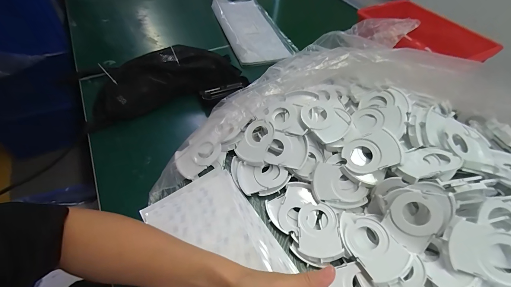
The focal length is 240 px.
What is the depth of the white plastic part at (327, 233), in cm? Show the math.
Edges: (322, 202), (322, 262)
Actual size ≈ 8.4 cm
Size in pixels = 262 - 202 = 60 px
Depth = focal length * actual size / size in pixels = 240 * 8.4 / 60 = 33.6 cm
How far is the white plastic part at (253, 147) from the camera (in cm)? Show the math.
Edges: (268, 122), (246, 162)
Actual size ≈ 7.8 cm
Size in pixels = sqrt((268 - 246)^2 + (162 - 122)^2) = 46 px
Depth = focal length * actual size / size in pixels = 240 * 7.8 / 46 = 40.7 cm
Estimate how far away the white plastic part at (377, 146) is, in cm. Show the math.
Edges: (345, 165), (400, 145)
Actual size ≈ 8.4 cm
Size in pixels = sqrt((400 - 345)^2 + (165 - 145)^2) = 59 px
Depth = focal length * actual size / size in pixels = 240 * 8.4 / 59 = 34.2 cm
